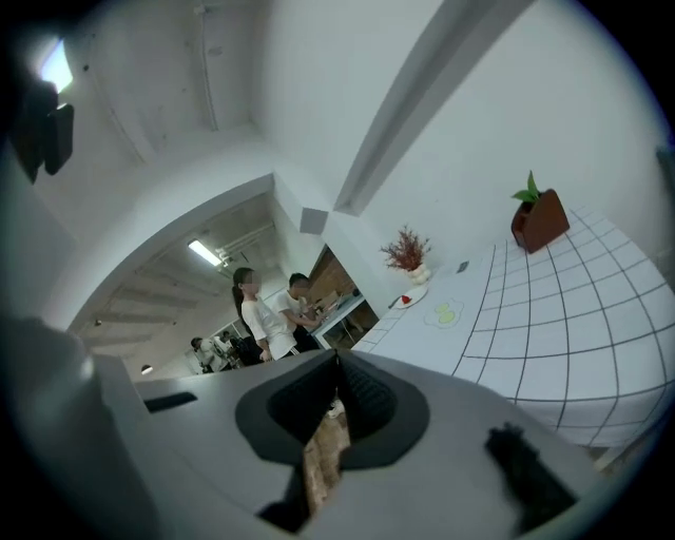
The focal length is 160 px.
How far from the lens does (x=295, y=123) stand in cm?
89.0

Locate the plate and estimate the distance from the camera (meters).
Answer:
(409, 297), 0.662 meters

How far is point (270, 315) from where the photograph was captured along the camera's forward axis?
4.369 feet

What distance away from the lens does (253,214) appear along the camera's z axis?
296.6 cm

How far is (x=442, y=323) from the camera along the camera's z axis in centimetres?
36.8

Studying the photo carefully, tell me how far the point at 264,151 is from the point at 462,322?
6.337ft

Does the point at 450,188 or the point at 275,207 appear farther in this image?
the point at 275,207

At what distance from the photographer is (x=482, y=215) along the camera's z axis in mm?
547

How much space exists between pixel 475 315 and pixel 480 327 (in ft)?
0.158

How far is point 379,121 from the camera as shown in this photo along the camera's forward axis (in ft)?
1.850

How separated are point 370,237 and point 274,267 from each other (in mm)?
4754

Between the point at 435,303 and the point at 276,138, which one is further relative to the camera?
the point at 276,138

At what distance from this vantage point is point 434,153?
0.568 metres

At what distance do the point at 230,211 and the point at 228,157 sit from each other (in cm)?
157.4

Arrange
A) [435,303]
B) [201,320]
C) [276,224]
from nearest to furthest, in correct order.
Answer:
[435,303] < [276,224] < [201,320]

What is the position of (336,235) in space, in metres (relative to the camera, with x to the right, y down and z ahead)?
(-0.023, -0.274, 1.302)

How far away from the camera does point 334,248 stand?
1461 mm

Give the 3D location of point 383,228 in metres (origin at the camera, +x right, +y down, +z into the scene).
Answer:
(0.311, -0.289, 1.098)
